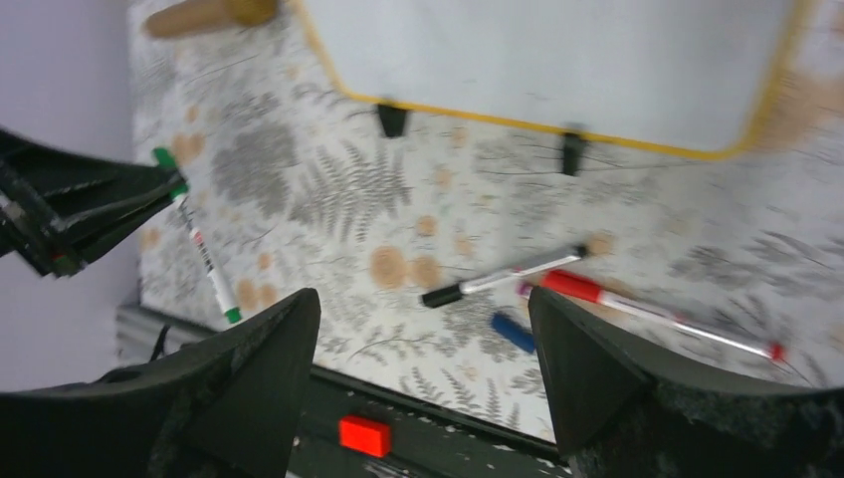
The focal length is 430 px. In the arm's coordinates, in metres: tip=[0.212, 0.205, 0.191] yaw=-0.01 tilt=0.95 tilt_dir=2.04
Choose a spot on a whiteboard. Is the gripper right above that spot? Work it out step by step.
Whiteboard: pixel (646, 70)
Where the gripper would land: (565, 254)
Gap right in the image ≈ 0.054 m
Gap up in the image ≈ 0.102 m
Image right, in the arm's axes = (cos(yaw), sin(yaw)) = (cos(-0.01), sin(-0.01)) = (1.000, -0.010)
Image up, in the arm's axes = (-sin(yaw), cos(yaw)) = (0.010, 1.000)
Move = gap right × image right + gap up × image up = 0.054 × (1.000, -0.010) + 0.102 × (0.010, 1.000) = (0.055, 0.101) m
New position = tip + move = (0.212, 0.205) + (0.055, 0.101) = (0.267, 0.306) m
Distance to move = √(0.055² + 0.101²) = 0.115 m
Lined up (within 0.02 m)? 0.115 ≥ 0.02, so no
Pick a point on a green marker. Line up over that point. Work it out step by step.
Green marker: pixel (180, 198)
Where the gripper would land: (565, 254)
Gap right in the image ≈ -0.248 m
Gap up in the image ≈ 0.043 m
Image right, in the arm's axes = (cos(yaw), sin(yaw)) = (cos(-0.01), sin(-0.01)) = (1.000, -0.010)
Image up, in the arm's axes = (-sin(yaw), cos(yaw)) = (0.010, 1.000)
Move = gap right × image right + gap up × image up = -0.248 × (1.000, -0.010) + 0.043 × (0.010, 1.000) = (-0.248, 0.045) m
New position = tip + move = (0.212, 0.205) + (-0.248, 0.045) = (-0.036, 0.250) m
Distance to move = √((-0.248)² + 0.045²) = 0.252 m
Already lined up (within 0.02 m)? 0.252 ≥ 0.02, so no
